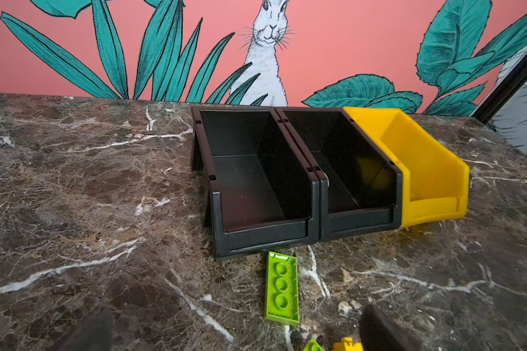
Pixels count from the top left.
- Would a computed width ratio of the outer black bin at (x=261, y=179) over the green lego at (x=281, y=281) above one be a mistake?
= no
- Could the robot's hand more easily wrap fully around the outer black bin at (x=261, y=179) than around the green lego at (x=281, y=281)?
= no
